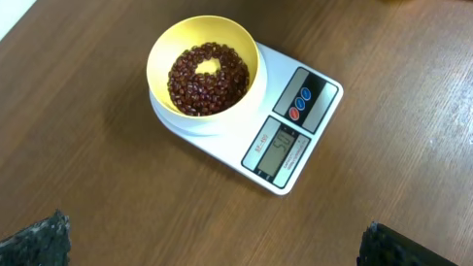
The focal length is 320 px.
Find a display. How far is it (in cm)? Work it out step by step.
Position in the image: (270, 164)
Opposite edges: (265, 172), (288, 133)
Apparent size = sqrt((288 - 265)^2 + (172 - 133)^2) = 45 px
Actual size ≈ 5.3 cm
Distance from the camera = focal length * actual size / apparent size = 320 * 5.3 / 45 = 37.7 cm
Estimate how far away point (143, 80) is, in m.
0.43
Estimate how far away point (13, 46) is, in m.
0.48
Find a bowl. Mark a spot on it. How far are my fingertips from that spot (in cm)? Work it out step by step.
Where the fingertips would meet: pixel (217, 238), depth ≈ 9.5 cm
Bowl: pixel (201, 29), depth ≈ 36.1 cm
Forward = object depth - fingertip depth = 36.1 - 9.5 = 26.6 cm
Right of the fingertips ≈ -2.1 cm
Down from the fingertips ≈ -14.5 cm
Distance = sqrt(forward^2 + right^2 + down^2) = sqrt(26.6^2 + (-2.1)^2 + (-14.5)^2) = 30.4 cm
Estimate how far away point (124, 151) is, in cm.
40.0
